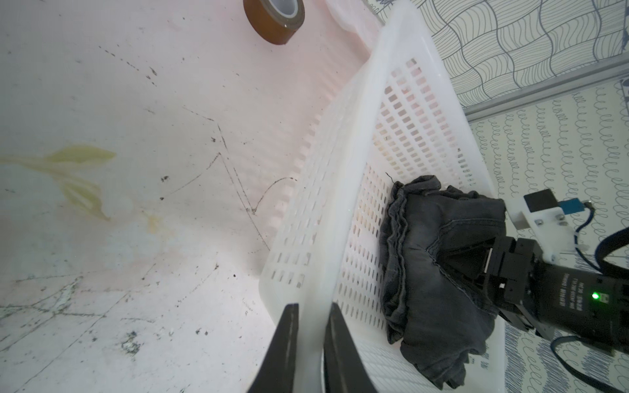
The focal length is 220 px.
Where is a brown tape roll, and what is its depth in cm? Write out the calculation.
Position in the image: (274, 16)
Opposite edges: (249, 22), (303, 22)
Size in pixels = 303 − 249 = 54 px
Physical size ≈ 5.4 cm
Depth = focal length × physical size ÷ size in pixels = 220 × 5.4 ÷ 54 = 22.0 cm
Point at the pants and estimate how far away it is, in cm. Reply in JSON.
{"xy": [425, 290], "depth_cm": 24.3}
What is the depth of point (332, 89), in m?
0.28
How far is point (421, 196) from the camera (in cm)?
29.6
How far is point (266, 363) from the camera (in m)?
0.07
